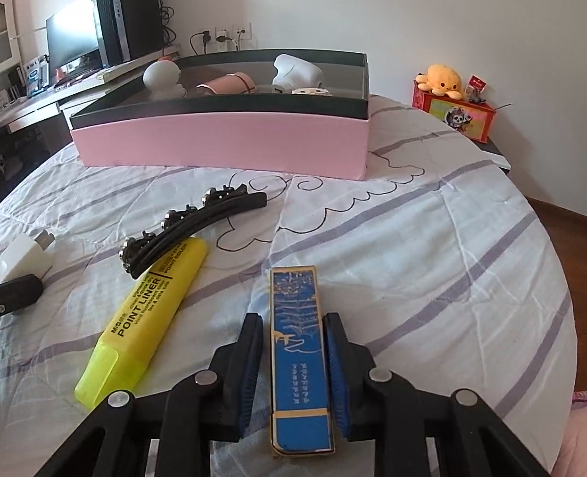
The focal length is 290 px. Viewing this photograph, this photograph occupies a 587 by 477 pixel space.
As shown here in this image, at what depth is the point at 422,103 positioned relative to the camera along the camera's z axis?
0.953 m

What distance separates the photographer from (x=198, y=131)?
198mm

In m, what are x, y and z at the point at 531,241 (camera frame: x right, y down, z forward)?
(0.162, 0.000, 0.149)

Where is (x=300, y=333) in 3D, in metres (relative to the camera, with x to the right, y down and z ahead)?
(0.002, 0.034, 0.101)

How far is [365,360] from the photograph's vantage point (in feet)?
0.278

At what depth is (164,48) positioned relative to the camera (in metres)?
1.022

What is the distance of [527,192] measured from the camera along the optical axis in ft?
4.102

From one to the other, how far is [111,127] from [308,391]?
25.3 centimetres

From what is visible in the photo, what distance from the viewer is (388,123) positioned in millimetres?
269

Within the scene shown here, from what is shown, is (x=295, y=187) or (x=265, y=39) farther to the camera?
(x=265, y=39)

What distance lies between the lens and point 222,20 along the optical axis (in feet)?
3.310

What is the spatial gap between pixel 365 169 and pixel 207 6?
134.3 centimetres

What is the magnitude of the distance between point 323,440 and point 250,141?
7.21 inches

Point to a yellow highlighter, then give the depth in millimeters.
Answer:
(145, 310), 113 millimeters

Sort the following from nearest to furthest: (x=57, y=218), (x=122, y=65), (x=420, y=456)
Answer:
1. (x=420, y=456)
2. (x=57, y=218)
3. (x=122, y=65)

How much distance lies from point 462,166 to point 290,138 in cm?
14.8

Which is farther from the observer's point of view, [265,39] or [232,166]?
[265,39]

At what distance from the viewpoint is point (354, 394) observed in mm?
70

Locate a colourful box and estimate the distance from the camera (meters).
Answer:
(456, 107), 0.917 meters
